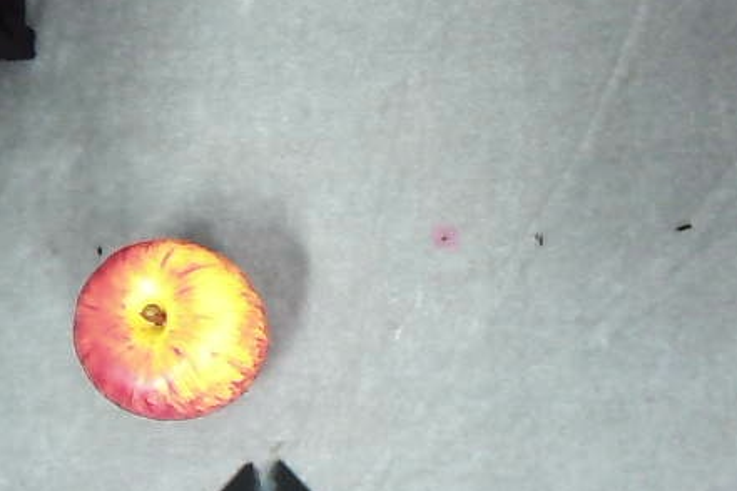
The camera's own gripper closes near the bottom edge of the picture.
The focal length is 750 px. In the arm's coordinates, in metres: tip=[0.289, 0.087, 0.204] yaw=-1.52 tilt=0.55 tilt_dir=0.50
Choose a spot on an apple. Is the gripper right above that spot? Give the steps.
Apple: pixel (171, 326)
Going straight down, the gripper lands at: (382, 452)
Error right in the picture ≈ -0.073 m
Error up in the picture ≈ 0.048 m
Picture right, in the arm's axes = (cos(yaw), sin(yaw)) = (cos(-1.52), sin(-1.52)) = (0.051, -0.999)
Picture up, in the arm's axes = (-sin(yaw), cos(yaw)) = (0.999, 0.051)
Move = error right × picture right + error up × picture up = -0.073 × (0.051, -0.999) + 0.048 × (0.999, 0.051) = (0.044, 0.075) m
New position = tip + move = (0.289, 0.087) + (0.044, 0.075) = (0.333, 0.162) m
Distance to move = √(0.044² + 0.075²) = 0.087 m
Lined up (within 0.02 m)? 0.087 ≥ 0.02, so no
